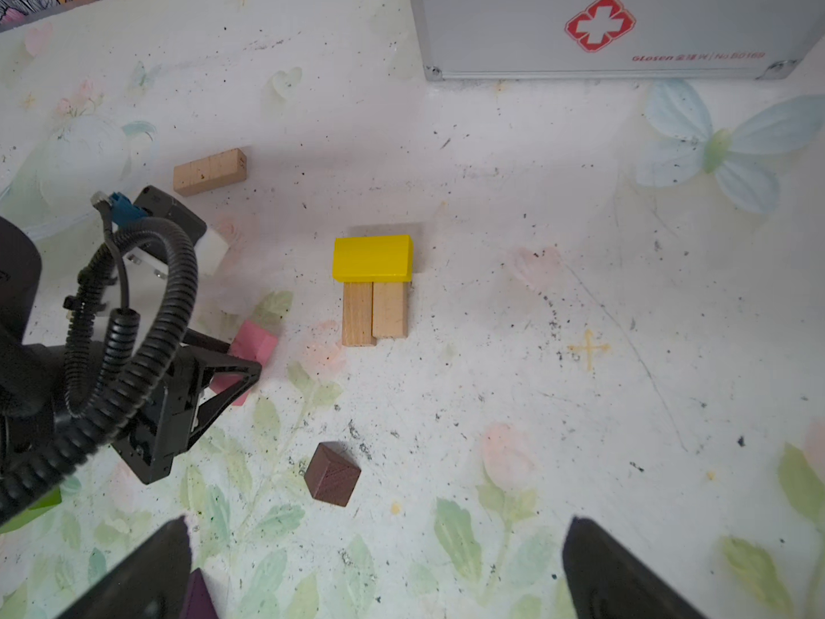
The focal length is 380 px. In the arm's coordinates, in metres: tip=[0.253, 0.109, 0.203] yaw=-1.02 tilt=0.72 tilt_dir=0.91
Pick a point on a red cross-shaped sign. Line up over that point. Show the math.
Red cross-shaped sign: at (603, 20)
Going straight down, the gripper lands at: (455, 450)
Gap right in the picture: about 0.111 m
Gap up in the picture: about 0.259 m
Picture right, in the arm's axes = (cos(yaw), sin(yaw)) = (cos(-1.02), sin(-1.02)) = (0.523, -0.852)
Picture up, in the arm's axes = (-sin(yaw), cos(yaw)) = (0.852, 0.523)
Move = gap right * picture right + gap up * picture up = 0.111 * (0.523, -0.852) + 0.259 * (0.852, 0.523) = (0.279, 0.041) m
Target = tip + move = (0.253, 0.109) + (0.279, 0.041) = (0.532, 0.150) m
Distance to move = sqrt(0.279^2 + 0.041^2) = 0.282 m
Lined up before moving (within 0.02 m)? 0.282 >= 0.02, so no
